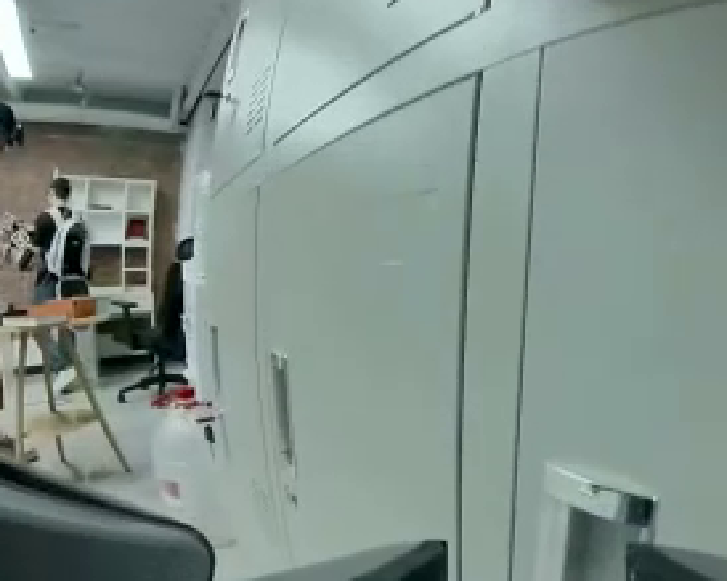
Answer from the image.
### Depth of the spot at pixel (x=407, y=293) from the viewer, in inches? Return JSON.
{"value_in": 7.4}

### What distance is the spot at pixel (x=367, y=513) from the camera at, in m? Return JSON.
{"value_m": 0.233}

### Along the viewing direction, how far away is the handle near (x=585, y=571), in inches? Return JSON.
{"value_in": 4.0}

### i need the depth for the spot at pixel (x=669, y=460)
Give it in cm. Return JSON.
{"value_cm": 7.9}

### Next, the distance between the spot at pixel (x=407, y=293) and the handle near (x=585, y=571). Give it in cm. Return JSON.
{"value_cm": 13.7}

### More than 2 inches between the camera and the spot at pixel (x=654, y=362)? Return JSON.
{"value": true}

